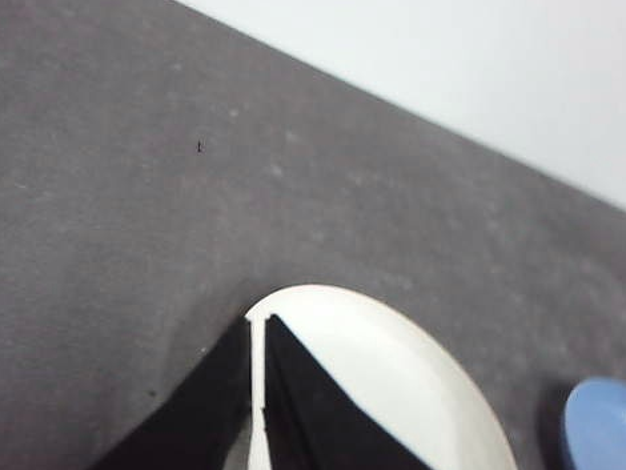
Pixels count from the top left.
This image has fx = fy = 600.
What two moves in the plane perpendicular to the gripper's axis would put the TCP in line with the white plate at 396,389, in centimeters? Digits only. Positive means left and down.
-9, 20
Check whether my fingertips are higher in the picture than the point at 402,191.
no
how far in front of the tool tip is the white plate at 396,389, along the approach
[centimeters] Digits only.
24
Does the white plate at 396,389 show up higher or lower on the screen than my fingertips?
lower
